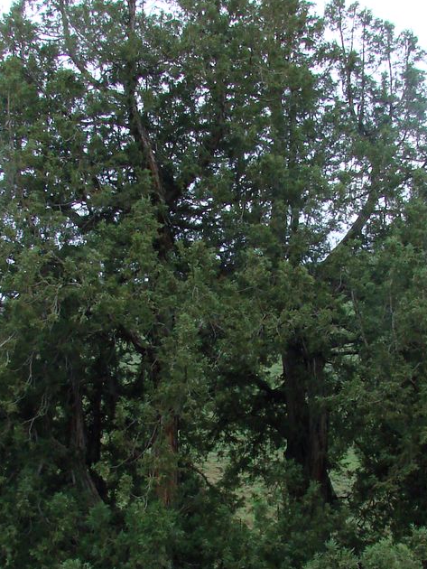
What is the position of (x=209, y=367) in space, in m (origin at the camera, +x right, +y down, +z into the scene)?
(-0.04, 1.05, 10.39)

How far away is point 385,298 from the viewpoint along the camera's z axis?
35.8 feet

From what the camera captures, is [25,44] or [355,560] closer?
[355,560]

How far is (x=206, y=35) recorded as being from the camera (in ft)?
41.7

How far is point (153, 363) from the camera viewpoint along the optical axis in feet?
36.3

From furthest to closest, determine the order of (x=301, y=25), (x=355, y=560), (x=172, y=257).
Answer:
(x=301, y=25) > (x=172, y=257) > (x=355, y=560)

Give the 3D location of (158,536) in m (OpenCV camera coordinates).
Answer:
(-0.65, 2.96, 9.47)

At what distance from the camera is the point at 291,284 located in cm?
1090

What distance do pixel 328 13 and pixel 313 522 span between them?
330 inches

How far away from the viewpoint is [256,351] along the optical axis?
10.6 metres

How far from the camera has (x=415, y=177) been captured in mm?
12446

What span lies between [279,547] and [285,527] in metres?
0.38

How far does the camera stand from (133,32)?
41.5 feet

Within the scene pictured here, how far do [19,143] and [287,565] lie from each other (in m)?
6.65

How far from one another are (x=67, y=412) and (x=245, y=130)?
4851mm

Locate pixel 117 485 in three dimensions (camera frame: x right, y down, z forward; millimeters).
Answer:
(-1328, 2778, 11266)

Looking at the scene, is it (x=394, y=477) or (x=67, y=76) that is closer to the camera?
(x=394, y=477)

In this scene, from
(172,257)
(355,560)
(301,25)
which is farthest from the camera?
(301,25)

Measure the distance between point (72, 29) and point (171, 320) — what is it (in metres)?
5.00

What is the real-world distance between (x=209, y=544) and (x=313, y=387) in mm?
2979

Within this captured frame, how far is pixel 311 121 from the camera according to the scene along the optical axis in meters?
13.1

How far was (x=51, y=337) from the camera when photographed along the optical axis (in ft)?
35.5
